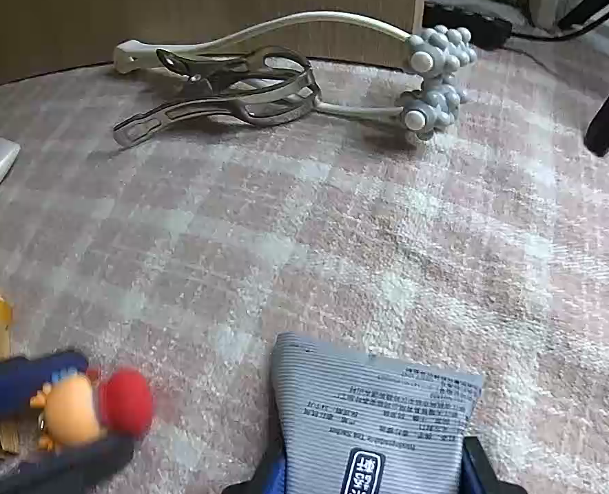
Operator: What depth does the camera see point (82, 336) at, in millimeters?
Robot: About 154mm.
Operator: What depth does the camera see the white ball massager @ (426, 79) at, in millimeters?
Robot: About 160mm.
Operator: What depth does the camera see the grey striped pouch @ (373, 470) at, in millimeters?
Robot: About 93mm.
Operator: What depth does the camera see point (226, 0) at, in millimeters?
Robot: About 221mm.
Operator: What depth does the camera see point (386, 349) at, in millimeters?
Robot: About 131mm.
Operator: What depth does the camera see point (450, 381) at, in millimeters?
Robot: About 107mm.
